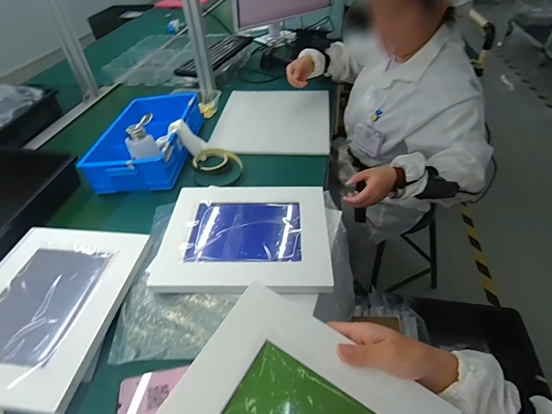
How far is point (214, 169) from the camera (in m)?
0.812
